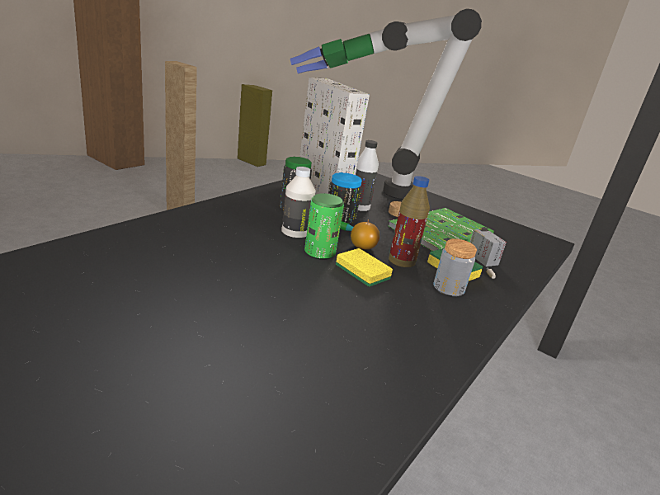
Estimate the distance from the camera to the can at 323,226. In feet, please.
3.1 ft
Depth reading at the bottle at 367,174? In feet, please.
3.9 ft
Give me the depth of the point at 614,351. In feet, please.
7.9 ft
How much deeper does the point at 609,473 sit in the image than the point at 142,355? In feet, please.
3.5 ft
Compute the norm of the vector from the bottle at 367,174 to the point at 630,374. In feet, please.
6.2 ft
